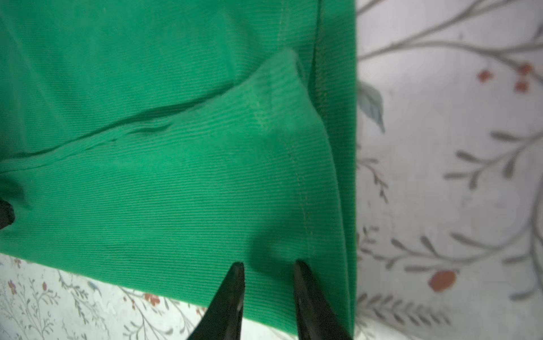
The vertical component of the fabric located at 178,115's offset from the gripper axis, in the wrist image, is 65 mm up.
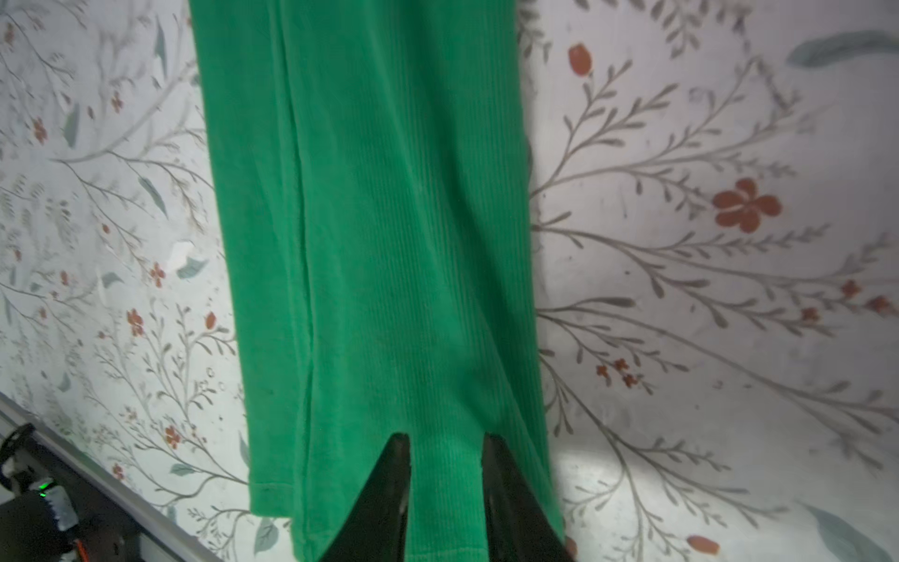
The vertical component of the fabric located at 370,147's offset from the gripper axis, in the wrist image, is 74 mm up.
